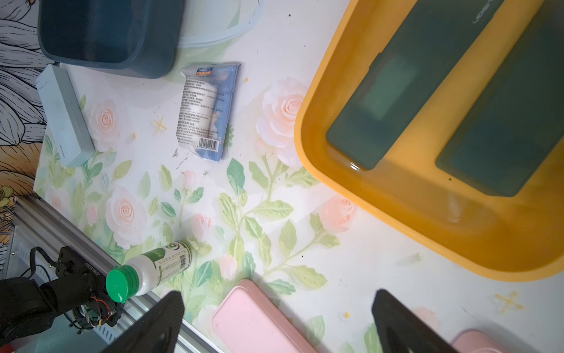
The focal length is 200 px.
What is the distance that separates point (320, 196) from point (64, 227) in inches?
22.35

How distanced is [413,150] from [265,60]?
0.757 feet

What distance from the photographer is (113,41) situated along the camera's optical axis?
375 millimetres

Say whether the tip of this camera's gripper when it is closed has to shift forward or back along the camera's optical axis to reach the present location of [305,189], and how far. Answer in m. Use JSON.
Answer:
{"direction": "forward", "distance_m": 0.184}

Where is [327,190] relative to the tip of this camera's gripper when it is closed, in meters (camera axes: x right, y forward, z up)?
(0.069, 0.175, 0.042)

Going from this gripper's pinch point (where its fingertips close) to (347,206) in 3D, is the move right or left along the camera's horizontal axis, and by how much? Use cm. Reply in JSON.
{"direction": "right", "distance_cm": 9.3}

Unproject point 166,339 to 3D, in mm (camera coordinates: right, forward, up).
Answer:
(-45, 81, -59)

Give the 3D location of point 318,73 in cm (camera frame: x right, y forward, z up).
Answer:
(4.2, 19.8, 10.3)

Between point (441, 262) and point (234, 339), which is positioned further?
point (234, 339)

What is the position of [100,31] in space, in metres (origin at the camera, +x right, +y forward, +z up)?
(-0.343, 0.385, 0.279)

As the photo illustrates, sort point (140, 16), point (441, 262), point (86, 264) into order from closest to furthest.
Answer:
point (441, 262) → point (140, 16) → point (86, 264)

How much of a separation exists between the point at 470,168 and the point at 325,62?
0.178 metres

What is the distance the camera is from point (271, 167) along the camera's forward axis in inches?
11.53

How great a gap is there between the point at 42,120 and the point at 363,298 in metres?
0.739

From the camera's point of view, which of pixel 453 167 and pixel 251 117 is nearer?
pixel 453 167

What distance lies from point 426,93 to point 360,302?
247 millimetres

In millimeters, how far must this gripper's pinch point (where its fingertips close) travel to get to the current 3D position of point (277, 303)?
233

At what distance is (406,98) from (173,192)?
36.5cm

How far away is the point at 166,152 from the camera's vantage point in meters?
0.350

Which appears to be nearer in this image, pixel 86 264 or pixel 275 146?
pixel 275 146

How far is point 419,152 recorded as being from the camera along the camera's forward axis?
0.234 metres

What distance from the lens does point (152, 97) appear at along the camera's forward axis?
0.357 meters

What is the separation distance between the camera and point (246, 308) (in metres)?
0.279

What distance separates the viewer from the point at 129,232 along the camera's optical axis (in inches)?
15.12

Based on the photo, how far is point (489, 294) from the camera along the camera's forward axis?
22.1 cm

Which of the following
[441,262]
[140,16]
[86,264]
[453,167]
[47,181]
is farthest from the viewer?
[47,181]

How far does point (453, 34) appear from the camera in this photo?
198mm
